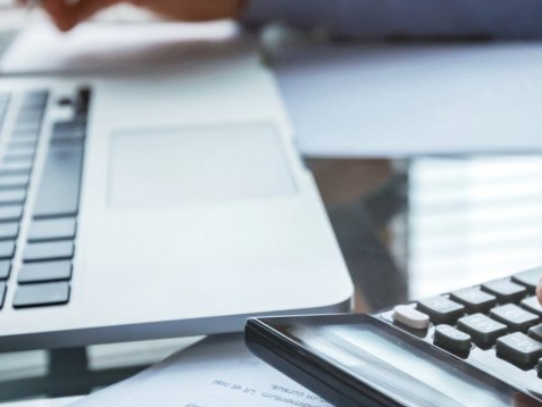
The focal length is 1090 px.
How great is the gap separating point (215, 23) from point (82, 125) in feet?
0.87

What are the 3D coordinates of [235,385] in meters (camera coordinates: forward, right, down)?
(0.41, -0.01, 0.07)

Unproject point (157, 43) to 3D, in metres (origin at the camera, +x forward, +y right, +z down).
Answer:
(0.85, -0.09, -0.12)

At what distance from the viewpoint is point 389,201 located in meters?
0.60

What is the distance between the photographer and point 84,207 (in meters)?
0.54

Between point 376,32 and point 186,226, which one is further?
point 376,32

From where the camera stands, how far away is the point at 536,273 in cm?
43

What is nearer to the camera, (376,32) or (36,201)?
(36,201)

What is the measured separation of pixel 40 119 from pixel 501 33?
389 millimetres

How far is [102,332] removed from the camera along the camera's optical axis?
43 cm

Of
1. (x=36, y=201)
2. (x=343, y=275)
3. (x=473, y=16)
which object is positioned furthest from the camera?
(x=473, y=16)

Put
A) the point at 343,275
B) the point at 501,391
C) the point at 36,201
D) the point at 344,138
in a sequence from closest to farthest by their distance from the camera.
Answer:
the point at 501,391 < the point at 343,275 < the point at 36,201 < the point at 344,138

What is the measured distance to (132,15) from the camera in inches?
52.0

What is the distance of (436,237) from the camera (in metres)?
0.57

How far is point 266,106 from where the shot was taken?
69 cm

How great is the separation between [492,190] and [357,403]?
0.28 meters

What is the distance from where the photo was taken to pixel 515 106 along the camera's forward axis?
70 centimetres

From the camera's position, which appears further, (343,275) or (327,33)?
(327,33)

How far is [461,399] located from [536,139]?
33 centimetres

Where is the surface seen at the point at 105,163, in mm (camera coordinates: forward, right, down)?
(603, -88, -22)

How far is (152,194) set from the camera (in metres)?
0.55

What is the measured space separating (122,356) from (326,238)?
105 millimetres

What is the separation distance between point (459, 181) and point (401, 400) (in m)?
0.30
